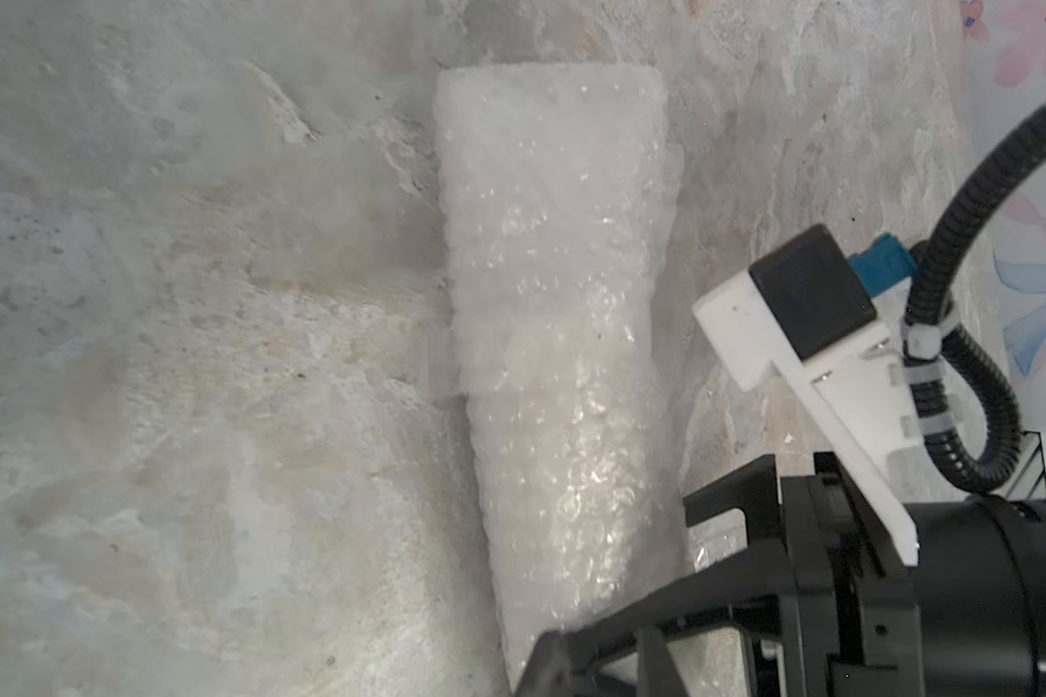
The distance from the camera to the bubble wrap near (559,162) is 17.2 cm.
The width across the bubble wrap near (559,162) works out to 6.1 cm.
